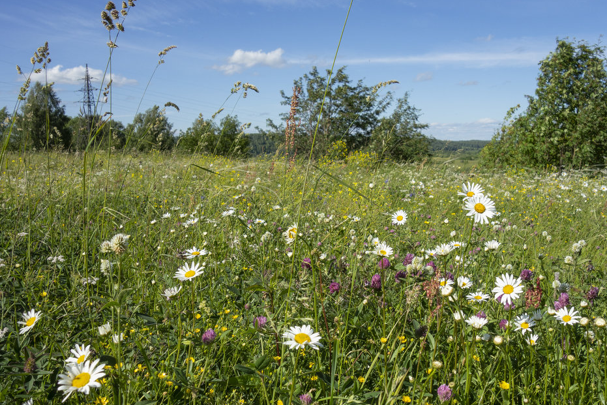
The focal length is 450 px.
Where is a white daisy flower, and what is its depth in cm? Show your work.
Location: (80, 378)
Edge pixels: (57, 389), (101, 368)
Apparent span = sqrt((101 - 57)**2 + (389 - 368)**2) = 49 px
Real span ~ 5.0 cm
Depth = focal length * real span / apparent span = 450 * 5.0 / 49 = 45.9 cm
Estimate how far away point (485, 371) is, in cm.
56.2
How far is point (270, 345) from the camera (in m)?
0.590
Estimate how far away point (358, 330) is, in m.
0.636
